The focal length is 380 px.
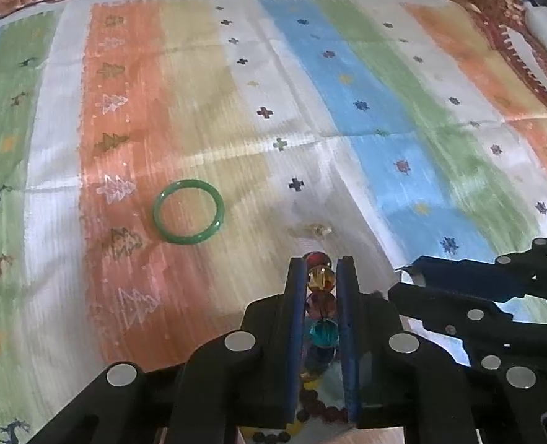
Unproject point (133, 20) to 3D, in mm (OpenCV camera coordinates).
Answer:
(-241, -320, 535)

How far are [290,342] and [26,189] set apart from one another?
1.259 feet

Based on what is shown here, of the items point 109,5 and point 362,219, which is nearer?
point 362,219

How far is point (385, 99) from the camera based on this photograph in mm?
514

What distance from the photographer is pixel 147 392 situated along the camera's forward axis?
72 millimetres

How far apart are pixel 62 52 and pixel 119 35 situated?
0.10 meters

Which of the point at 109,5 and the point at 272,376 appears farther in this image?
the point at 109,5

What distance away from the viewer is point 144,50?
49.7 cm

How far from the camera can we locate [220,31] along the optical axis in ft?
1.80

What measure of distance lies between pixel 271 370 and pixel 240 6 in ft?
2.21

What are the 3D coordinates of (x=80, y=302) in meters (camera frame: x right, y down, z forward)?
(-0.170, 0.074, 0.301)

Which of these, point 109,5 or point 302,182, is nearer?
point 302,182

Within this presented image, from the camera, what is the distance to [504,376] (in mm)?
62

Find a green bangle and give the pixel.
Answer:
[187, 212]

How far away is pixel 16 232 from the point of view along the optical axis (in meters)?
0.32

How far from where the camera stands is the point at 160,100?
45.1 centimetres

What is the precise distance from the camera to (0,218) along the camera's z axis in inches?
12.85

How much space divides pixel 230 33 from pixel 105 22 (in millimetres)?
217
